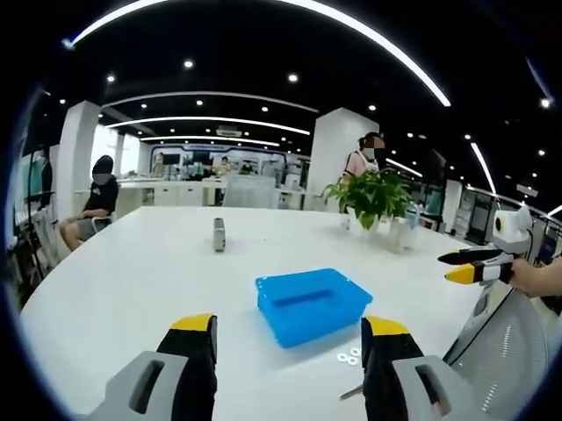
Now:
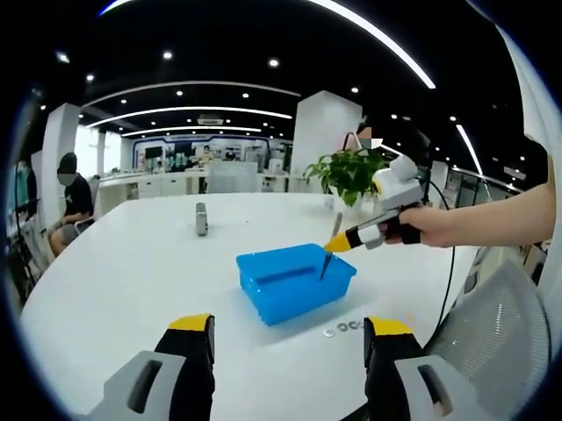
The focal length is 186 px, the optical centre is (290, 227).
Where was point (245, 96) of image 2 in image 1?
[264, 109]
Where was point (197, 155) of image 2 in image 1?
[214, 165]
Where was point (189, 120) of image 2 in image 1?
[208, 130]
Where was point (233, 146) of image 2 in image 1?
[250, 158]
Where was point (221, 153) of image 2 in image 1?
[238, 165]
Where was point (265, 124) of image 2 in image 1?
[283, 138]
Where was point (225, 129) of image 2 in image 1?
[243, 141]
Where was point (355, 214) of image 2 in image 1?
[371, 236]
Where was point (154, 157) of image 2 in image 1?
[171, 164]
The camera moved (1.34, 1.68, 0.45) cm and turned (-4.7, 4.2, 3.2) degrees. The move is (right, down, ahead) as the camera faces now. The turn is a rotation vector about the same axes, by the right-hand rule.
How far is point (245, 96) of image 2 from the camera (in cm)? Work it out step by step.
In image 1: (264, 109)
Lens distortion: too large to triangulate
Depth ≈ 345.8 cm
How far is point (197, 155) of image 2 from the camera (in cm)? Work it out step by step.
In image 1: (214, 165)
Lens distortion: too large to triangulate
Depth ≈ 445.0 cm
